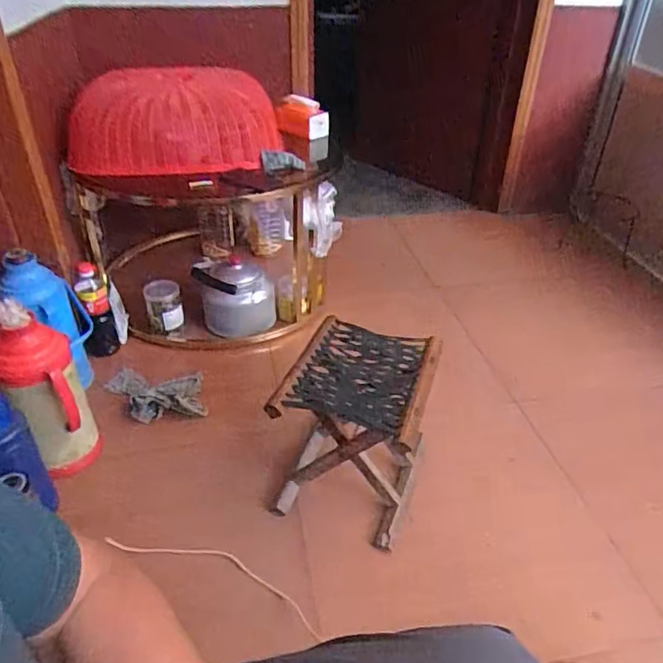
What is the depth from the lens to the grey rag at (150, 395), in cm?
139.6
